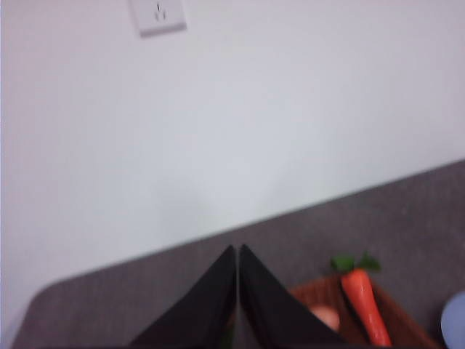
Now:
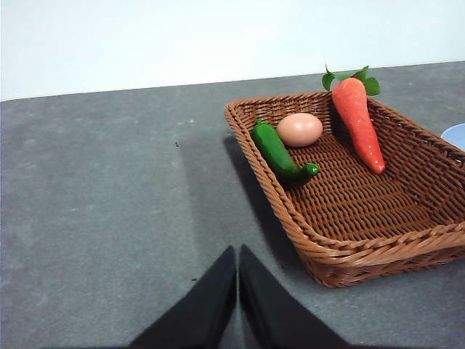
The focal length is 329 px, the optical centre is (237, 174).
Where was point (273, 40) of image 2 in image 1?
[275, 186]
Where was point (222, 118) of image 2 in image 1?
hidden
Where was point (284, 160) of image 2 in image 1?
out of view
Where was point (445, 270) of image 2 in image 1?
out of view
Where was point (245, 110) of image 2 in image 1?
hidden
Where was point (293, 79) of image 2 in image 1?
[299, 216]
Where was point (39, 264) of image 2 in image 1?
out of view
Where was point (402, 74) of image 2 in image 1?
[394, 195]
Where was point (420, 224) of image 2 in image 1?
out of view
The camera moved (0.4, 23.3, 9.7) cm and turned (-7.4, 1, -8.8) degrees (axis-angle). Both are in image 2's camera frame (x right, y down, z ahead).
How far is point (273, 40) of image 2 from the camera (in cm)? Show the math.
In image 1: (275, 186)
Lens distortion: small
With the camera's turn undone = (275, 186) rotated by (7.4, -1, 8.8) degrees = (270, 149)
Shift in y = 149 − 40 = 109 px
Pixels from centre = 149 − 174 = -25 px
Depth = (focal length × move down − pixels from centre × move ahead) ÷ shift = (329 × 23.3 − (-25) × 9.7) ÷ 109 = (7665.7 − (-242.5)) ÷ 109 = 7908.2 ÷ 109 = 72.6 cm
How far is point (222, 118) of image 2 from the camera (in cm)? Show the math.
In image 1: hidden, so can't triangulate
Estimated depth ≈ 55.7 cm
